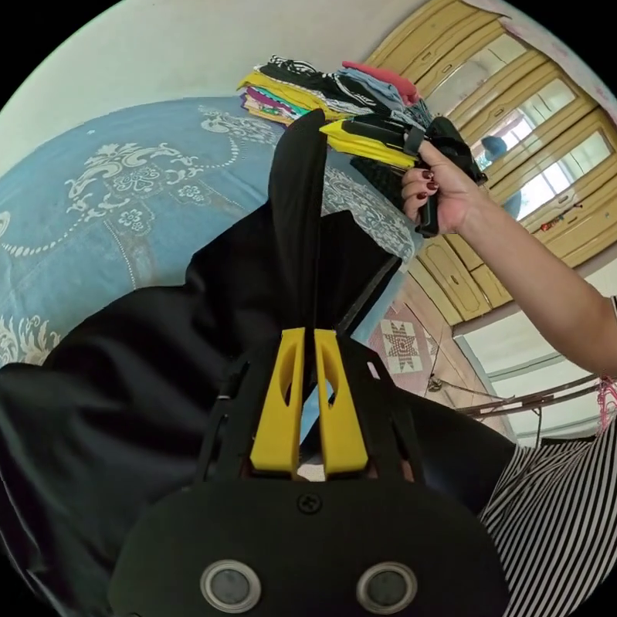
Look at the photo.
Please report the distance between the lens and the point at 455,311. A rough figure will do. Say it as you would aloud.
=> One hundred fifty-one centimetres.
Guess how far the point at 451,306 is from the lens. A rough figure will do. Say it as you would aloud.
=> One hundred fifty-one centimetres.
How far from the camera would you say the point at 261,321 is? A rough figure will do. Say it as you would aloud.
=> Twenty-four centimetres.
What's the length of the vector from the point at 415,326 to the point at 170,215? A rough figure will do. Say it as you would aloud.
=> One hundred forty-four centimetres.
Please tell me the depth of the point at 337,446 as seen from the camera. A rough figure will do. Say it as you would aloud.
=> Six centimetres.
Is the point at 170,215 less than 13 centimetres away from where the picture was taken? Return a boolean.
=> False
